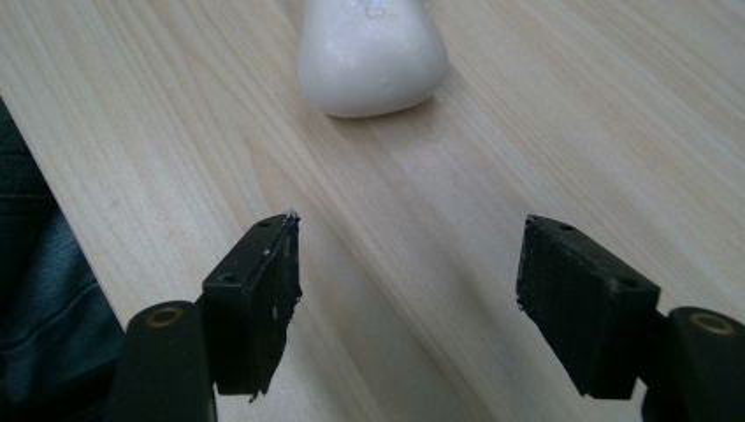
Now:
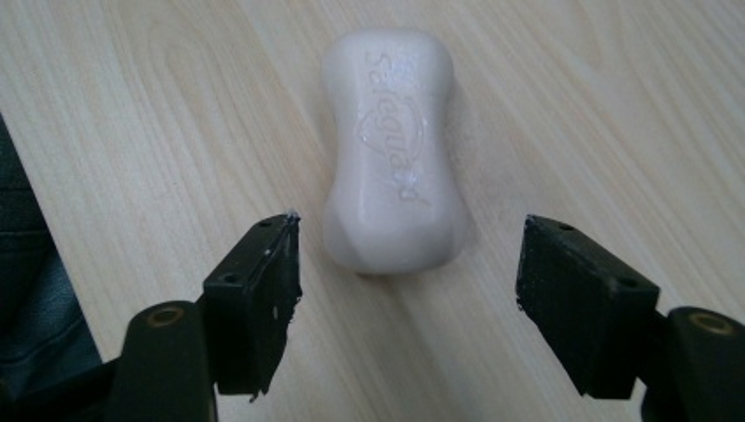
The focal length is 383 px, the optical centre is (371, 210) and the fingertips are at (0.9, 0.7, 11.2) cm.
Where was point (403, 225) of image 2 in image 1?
[374, 42]
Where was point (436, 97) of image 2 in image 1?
out of view
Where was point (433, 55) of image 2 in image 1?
out of view
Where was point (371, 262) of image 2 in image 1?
[348, 92]
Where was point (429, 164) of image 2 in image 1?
out of view
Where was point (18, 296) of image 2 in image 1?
[14, 267]
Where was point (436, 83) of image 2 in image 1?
out of view
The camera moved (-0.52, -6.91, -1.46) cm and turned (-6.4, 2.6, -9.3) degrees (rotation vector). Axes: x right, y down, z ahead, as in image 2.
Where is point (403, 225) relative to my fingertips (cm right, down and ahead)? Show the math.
In image 1: (374, 42)
Lens distortion: small
With the camera's turn undone = (374, 42) rotated by (6.4, -2.6, 9.3) degrees = (389, -10)
Disparity in y = -10 - 225 = -235 px
Pixels from centre = -10 - 210 = -220 px
Depth = (focal length * move down - pixels from centre * move ahead) / disparity = (383 * (-6.91) - (-220) * (-1.46)) / (-235) = (-2646.53 - 321.2) / (-235) = -2967.73 / (-235) = 12.6 cm
Right of the camera = (x - centre x) * depth / focal length = (403 - 371) * 12.6 / 383 = 1.1 cm
Down from the camera = (y - centre y) * depth / focal length = (225 - 210) * 12.6 / 383 = 0.5 cm
Offset = (right, down, depth) - fingertips = (1.1, 0.5, 12.6) - (0.9, 0.7, 11.2) = (0.2, -0.2, 1.4) cm
Between the fingers? maybe
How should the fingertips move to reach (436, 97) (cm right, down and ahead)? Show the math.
In image 1: out of view, so can't triangulate
Depth ~ 13.5 cm
Right of the camera = (x - centre x) * depth / focal length = (436 - 371) * 13.5 / 383 = 2.3 cm
Down from the camera = (y - centre y) * depth / focal length = (97 - 210) * 13.5 / 383 = -4.0 cm
Offset = (right, down, depth) - fingertips = (2.3, -4.0, 13.5) - (0.9, 0.7, 11.2) = (1.4, -4.7, 2.3) cm
Between the fingers? no
